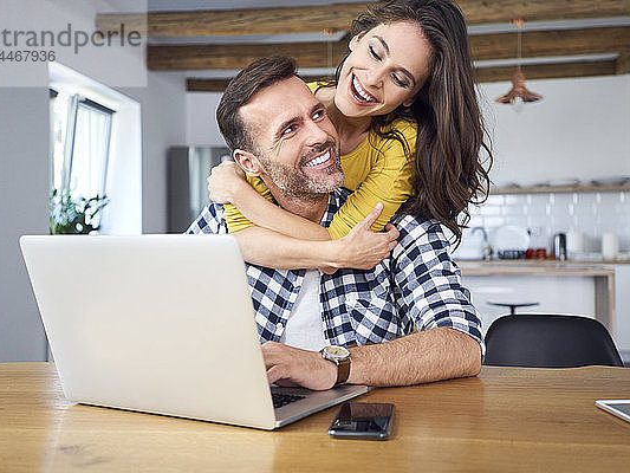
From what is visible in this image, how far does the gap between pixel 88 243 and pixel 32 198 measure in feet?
12.5

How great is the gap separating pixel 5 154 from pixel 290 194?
3101 mm

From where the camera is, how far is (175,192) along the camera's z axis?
25.3ft

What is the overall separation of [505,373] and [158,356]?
79 centimetres

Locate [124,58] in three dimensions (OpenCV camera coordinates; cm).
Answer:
(-173, -161, 648)

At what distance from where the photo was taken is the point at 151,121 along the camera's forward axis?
722 cm

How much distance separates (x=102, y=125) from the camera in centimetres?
666

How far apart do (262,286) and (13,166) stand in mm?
3213

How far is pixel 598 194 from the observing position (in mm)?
7521

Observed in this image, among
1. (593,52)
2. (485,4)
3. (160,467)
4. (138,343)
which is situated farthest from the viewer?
(593,52)

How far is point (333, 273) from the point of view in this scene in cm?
178

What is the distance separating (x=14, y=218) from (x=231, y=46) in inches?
139

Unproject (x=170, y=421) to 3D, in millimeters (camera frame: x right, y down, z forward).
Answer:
(-231, 296, 1143)

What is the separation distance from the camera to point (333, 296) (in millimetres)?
1775

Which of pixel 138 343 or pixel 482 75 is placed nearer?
pixel 138 343

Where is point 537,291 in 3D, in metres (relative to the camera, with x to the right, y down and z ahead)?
(1.89, 0.47, 6.03)

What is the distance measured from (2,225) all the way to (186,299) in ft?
12.1

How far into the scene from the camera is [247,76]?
1767 mm

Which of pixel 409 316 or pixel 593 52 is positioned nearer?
pixel 409 316

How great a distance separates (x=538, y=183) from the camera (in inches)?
299

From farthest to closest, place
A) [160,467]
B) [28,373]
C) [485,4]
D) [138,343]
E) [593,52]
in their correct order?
[593,52]
[485,4]
[28,373]
[138,343]
[160,467]

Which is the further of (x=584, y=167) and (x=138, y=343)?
(x=584, y=167)

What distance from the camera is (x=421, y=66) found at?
71.2 inches
